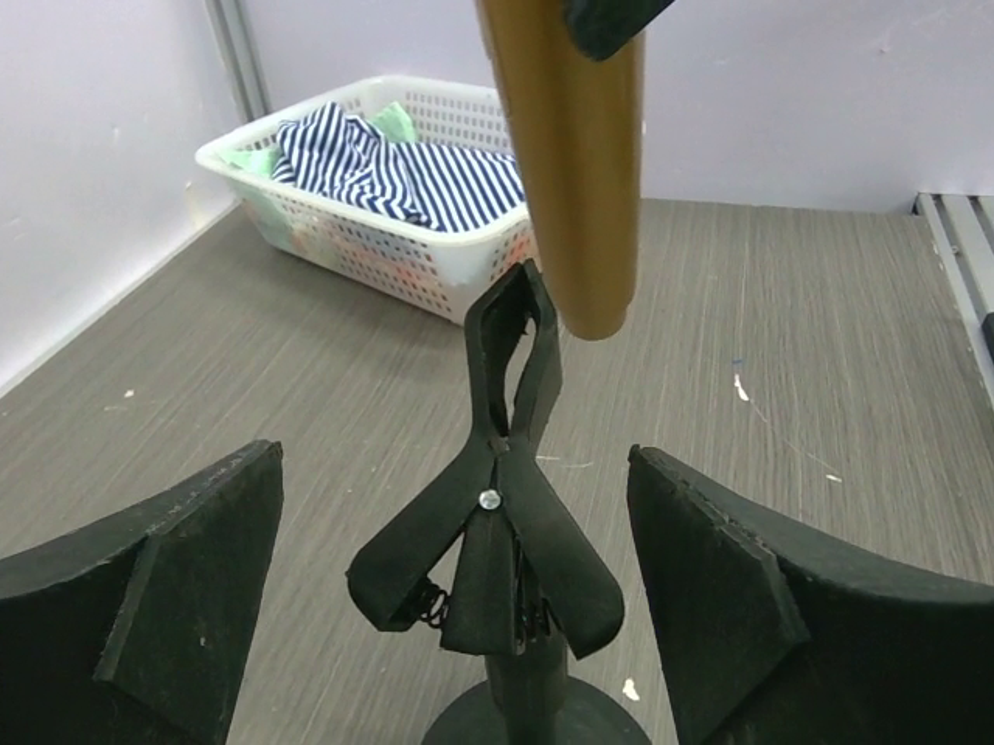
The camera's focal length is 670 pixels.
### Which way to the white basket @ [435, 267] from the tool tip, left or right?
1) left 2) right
1

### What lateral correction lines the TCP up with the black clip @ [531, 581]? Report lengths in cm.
right 1.5 cm

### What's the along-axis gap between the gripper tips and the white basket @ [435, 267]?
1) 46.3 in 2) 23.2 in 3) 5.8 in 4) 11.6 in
4

